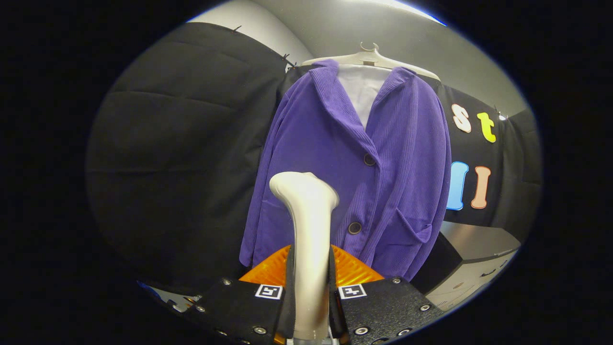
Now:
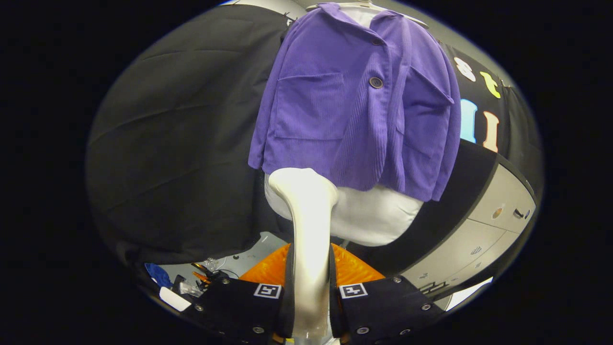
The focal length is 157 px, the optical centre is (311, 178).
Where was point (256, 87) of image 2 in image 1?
[249, 156]
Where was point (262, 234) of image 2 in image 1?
hidden
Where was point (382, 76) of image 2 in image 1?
[363, 219]
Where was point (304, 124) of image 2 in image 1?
hidden
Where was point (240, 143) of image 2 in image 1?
[231, 210]
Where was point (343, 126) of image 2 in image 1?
hidden
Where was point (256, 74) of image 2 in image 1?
[250, 140]
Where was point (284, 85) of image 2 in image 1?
[269, 206]
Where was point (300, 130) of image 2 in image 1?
hidden
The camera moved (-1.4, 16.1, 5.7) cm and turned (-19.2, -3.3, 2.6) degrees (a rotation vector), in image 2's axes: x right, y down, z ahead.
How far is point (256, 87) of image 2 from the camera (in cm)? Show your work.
Match in image 1: (249, 156)
Lens distortion: too large to triangulate
Depth by eye ≈ 65.5 cm
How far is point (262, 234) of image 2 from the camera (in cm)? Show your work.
Match in image 1: hidden, so can't triangulate
Depth by eye ≈ 111.8 cm
